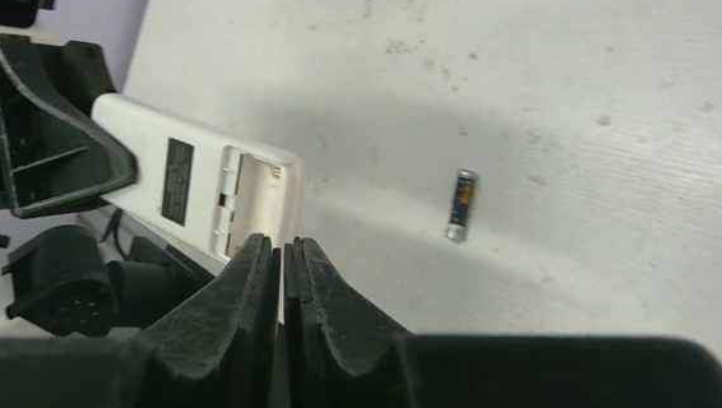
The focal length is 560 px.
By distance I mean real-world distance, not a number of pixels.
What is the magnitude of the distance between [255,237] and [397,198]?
9.65 inches

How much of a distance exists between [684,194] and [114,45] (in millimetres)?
690

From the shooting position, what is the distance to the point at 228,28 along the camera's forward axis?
55.8 cm

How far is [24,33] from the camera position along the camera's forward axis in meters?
0.303

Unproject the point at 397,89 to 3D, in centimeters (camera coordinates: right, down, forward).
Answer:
(2.5, -8.1, 39.3)

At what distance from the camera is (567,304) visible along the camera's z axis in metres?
0.298

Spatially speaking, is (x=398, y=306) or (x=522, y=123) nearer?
(x=522, y=123)

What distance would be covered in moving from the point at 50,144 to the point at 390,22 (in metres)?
0.252

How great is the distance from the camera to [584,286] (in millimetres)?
294

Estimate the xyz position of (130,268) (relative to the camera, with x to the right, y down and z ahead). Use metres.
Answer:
(-0.217, 0.061, 0.503)

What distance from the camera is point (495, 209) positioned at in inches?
13.05

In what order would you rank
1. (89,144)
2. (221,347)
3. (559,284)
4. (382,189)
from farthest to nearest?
(382,189) > (559,284) > (89,144) > (221,347)

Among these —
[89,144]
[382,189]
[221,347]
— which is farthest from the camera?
[382,189]

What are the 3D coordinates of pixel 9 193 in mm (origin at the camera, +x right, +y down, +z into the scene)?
(-185, -5, 270)

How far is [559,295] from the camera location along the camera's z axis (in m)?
0.301

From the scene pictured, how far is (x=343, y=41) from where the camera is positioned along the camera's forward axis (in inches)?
17.29

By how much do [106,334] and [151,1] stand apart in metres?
0.453

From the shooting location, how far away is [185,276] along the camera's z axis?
530 mm

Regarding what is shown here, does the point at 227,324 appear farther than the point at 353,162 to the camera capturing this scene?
No

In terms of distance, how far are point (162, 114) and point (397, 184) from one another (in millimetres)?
183

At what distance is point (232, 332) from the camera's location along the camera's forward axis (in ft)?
0.265

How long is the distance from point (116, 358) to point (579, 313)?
291mm

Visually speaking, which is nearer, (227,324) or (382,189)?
(227,324)
